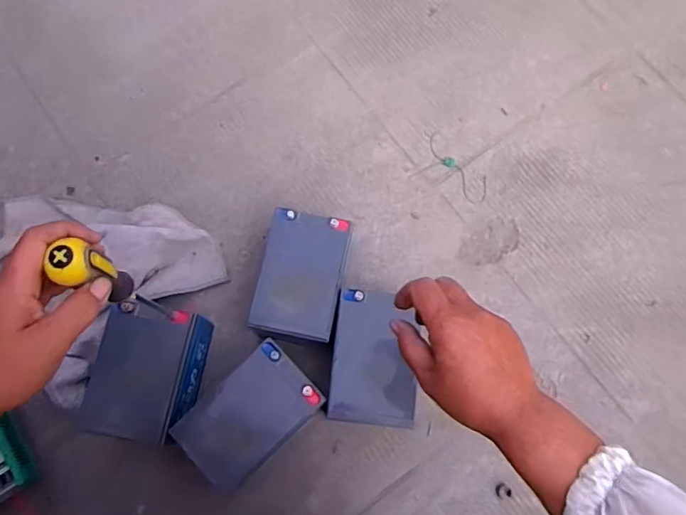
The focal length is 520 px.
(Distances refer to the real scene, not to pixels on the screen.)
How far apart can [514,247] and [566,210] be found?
0.095 meters

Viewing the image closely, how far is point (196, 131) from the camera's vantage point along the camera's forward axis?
2.499ft

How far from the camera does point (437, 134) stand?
0.768 m

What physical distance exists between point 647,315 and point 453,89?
0.417m

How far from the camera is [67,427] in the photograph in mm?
619

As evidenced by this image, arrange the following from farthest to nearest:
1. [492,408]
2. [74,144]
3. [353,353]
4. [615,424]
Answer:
[74,144] > [615,424] > [353,353] > [492,408]

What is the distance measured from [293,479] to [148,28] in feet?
2.265

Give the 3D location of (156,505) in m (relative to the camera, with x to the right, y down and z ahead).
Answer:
(-0.220, 0.291, 0.615)

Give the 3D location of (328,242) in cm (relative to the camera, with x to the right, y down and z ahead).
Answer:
(-1.8, -1.8, 62.2)

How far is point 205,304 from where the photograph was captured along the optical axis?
691mm

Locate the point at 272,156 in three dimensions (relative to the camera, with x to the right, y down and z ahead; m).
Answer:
(-0.102, -0.145, 0.756)

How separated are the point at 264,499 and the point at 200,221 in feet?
1.198

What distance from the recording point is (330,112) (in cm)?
77.3

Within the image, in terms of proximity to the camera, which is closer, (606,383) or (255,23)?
(606,383)

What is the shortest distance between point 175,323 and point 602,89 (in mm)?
696

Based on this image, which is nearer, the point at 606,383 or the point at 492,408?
the point at 492,408

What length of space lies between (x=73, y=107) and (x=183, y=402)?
0.465 meters

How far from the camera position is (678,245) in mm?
719

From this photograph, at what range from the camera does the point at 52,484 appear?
61.9 centimetres

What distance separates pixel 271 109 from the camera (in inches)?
30.30

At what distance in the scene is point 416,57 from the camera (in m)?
0.798

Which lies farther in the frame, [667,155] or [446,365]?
[667,155]

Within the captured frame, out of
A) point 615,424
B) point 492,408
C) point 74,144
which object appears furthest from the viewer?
point 74,144
